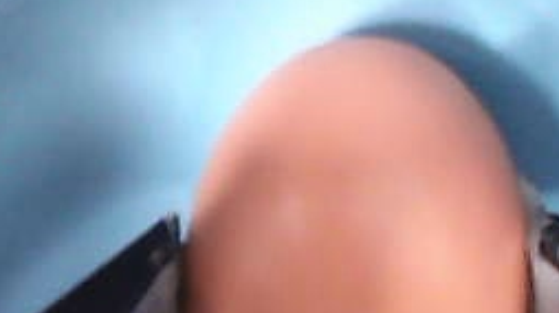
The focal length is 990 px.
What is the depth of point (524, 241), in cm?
12.2
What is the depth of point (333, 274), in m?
0.111
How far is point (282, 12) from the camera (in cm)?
12.3
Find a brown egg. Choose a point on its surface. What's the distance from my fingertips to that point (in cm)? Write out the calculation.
Where the fingertips would meet: pixel (357, 241), depth: about 13.4 cm
Brown egg: pixel (357, 234), depth: about 11.2 cm
Ahead = object depth - fingertip depth = 11.2 - 13.4 = -2.2 cm
Right of the fingertips: about 0.0 cm
Down from the fingertips: about -0.5 cm
Straight-line distance = sqrt(ahead^2 + right^2 + down^2) = sqrt((-2.2)^2 + 0.0^2 + (-0.5)^2) = 2.3 cm
